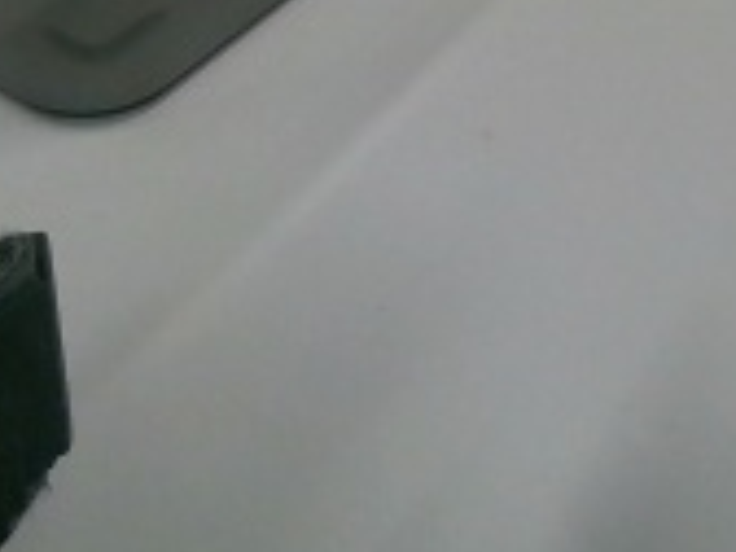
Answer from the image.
Query: which one is more distant pixel (256, 365) or pixel (10, 260)
Result: pixel (256, 365)
Query: Verify: pixel (260, 488) has smaller depth from the camera than pixel (694, 111).
Result: yes
Query: Find the distance between pixel (278, 506) and the camera. Give it in cm. Just the number.
Result: 15.8
Query: What distance separates pixel (584, 186) from the camera? Give it in cm. Just the number.
Result: 20.0
Query: How far is pixel (668, 159) from where the picture was taken? Give it in cm. Just the number.
Result: 20.6
Query: Judging from the image, how far is pixel (256, 365) from pixel (260, 488)? Give it in cm. Just the number.
Result: 2.3
